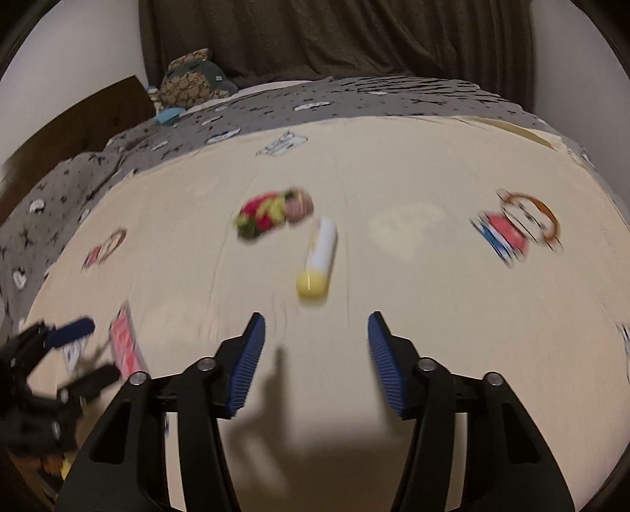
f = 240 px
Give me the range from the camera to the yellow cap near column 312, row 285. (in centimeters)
15.9 centimeters.
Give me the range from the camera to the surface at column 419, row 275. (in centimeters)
16.1 centimeters.
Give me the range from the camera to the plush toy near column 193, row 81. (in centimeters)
107.3 centimeters.
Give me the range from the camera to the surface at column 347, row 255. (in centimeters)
18.5 centimeters.
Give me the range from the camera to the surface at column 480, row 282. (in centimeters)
14.5 centimeters.
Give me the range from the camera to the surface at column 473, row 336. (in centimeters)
12.2 centimeters.
